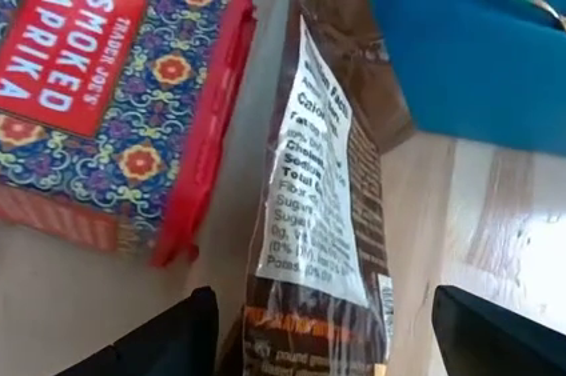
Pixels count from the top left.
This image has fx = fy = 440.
Input: Suppose another picture is butted against this photo's right edge. Is the paprika tin at [46, 108] nearer that shared border than the opposite edge?
Output: No.
Input: If the paprika tin at [46, 108] were slid straight up to the top edge of the photo, would it still be in the right half?
Output: No.
